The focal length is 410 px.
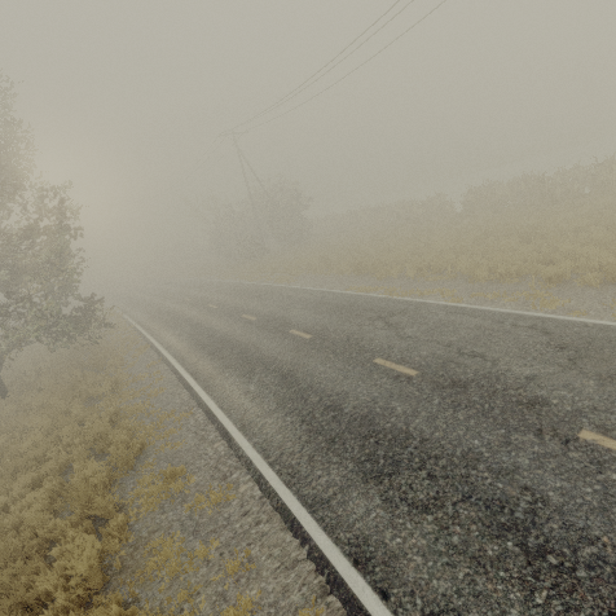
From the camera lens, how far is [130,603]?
20.8 ft

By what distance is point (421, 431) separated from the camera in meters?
7.17

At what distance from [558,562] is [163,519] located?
6294 mm

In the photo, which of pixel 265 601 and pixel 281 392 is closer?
pixel 265 601

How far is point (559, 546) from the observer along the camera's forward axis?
459 cm

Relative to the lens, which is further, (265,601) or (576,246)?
(576,246)

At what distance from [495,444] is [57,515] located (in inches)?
352

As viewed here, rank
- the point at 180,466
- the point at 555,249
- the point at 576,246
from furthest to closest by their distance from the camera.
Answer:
the point at 555,249 > the point at 576,246 > the point at 180,466

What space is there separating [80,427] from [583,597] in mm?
12583

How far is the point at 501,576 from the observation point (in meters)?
4.56

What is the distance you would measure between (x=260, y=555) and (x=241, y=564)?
0.29 metres

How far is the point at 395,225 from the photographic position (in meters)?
30.6

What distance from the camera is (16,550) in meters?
8.10

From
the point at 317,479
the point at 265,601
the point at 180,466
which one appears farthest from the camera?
the point at 180,466

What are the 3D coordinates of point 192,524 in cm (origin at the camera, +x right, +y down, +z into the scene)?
(-195, 365, 744)

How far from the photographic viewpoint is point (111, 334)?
1063 inches

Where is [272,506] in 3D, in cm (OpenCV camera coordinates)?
(-56, 322, 709)

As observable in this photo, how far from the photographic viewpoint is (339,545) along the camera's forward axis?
18.9ft

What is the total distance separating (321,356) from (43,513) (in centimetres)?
708

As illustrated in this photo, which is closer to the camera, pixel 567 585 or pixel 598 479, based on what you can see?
pixel 567 585

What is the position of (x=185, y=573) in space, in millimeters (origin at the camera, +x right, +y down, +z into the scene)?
(-1773, 3866, 6477)

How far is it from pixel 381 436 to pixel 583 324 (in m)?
5.24
